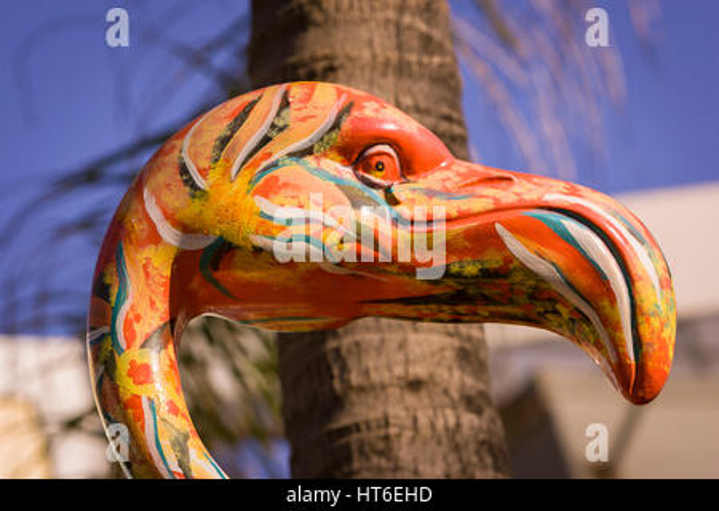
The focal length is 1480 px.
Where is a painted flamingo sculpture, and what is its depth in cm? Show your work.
Pixel: (352, 251)
Edge pixels: (98, 261), (654, 241)
Apparent size = √((654 - 98)² + (261 - 241)²) = 556 px
Actual size ≈ 55.0 cm
Depth = focal length · actual size / apparent size = 1480 · 55.0 / 556 = 146.4 cm
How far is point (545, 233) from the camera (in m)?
1.41
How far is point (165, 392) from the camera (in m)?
1.45
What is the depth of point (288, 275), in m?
1.48
